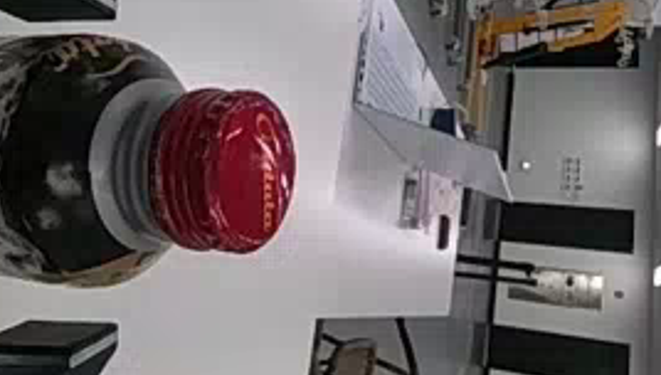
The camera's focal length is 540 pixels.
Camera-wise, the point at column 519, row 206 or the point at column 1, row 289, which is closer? The point at column 1, row 289.
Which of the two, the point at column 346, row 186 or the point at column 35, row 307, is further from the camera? The point at column 346, row 186.
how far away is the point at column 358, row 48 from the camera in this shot 32.8 in.
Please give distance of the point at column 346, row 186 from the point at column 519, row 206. 304.0 in.
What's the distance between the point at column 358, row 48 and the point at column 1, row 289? 27.4 in.
